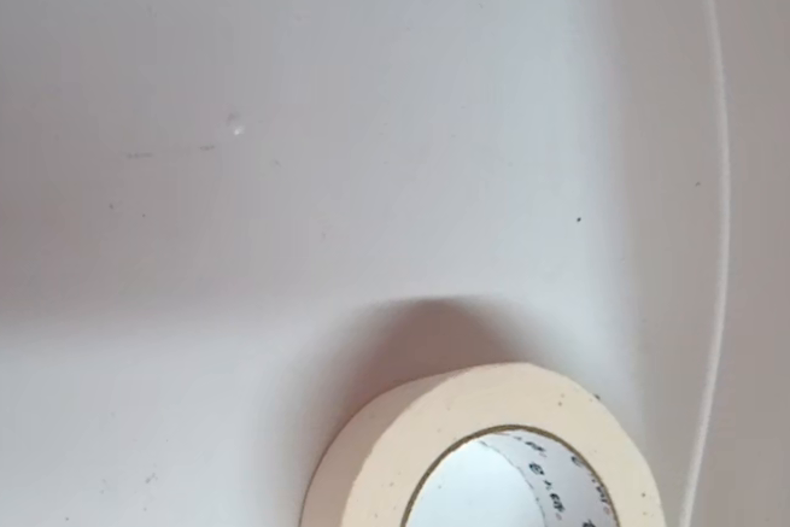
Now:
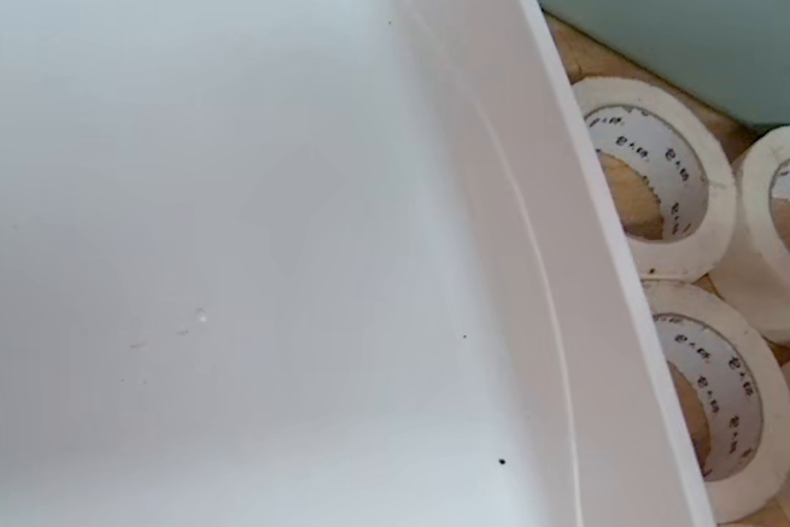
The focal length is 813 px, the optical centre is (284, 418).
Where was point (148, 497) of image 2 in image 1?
[135, 387]
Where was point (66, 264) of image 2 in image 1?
[43, 5]
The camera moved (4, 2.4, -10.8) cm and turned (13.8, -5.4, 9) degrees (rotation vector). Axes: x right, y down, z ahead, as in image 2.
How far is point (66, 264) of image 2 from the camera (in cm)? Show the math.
Match in image 1: (43, 5)
Lens distortion: small, but non-square pixels can throw off triangulation
Estimated depth ~ 37.9 cm
